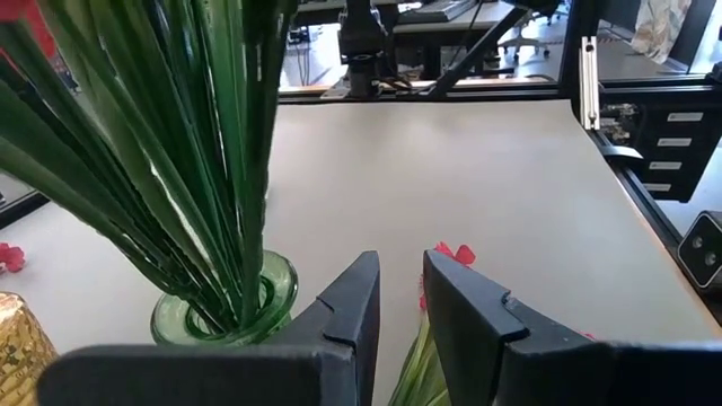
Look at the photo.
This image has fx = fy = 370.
(1) Is the green vase located at 176,323 found on the right side of the jaws from the camera's view? (Y/N)
Solution: N
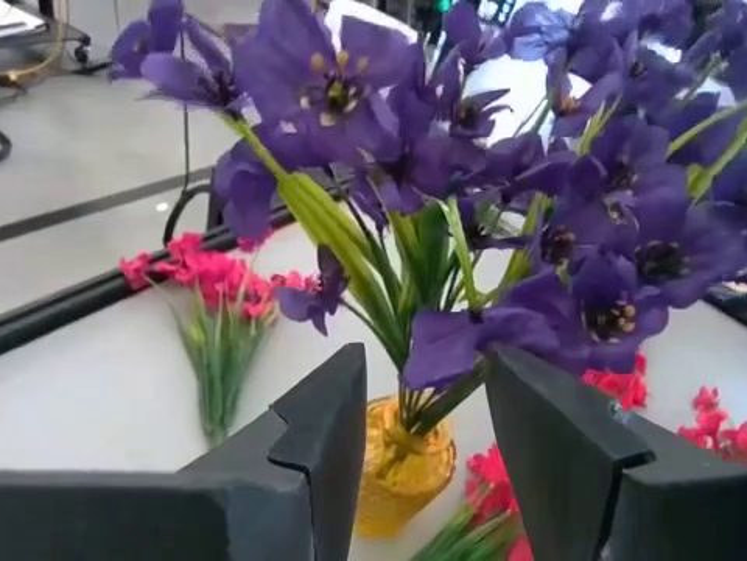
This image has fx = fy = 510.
(2) Is the purple bloom located at 308,304 found on the right side of the jaws from the camera's view? (Y/N)
Solution: N
